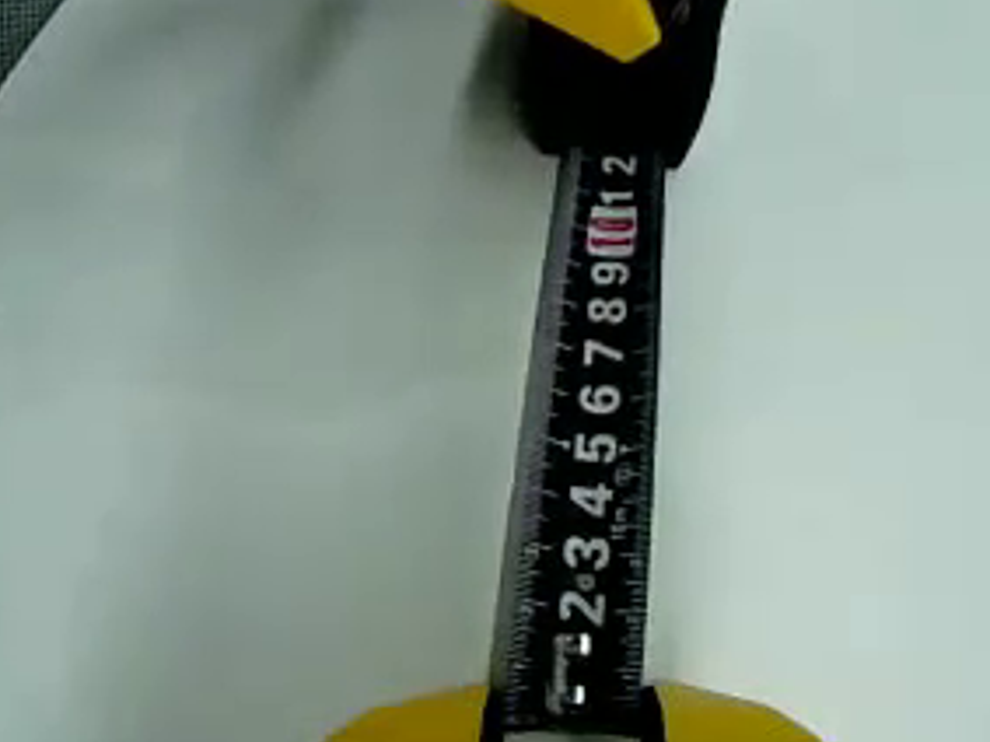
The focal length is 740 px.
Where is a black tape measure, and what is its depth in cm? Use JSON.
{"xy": [575, 579], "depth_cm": 11.9}
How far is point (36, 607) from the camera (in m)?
0.13
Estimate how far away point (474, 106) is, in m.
0.19
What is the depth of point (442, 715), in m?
0.09
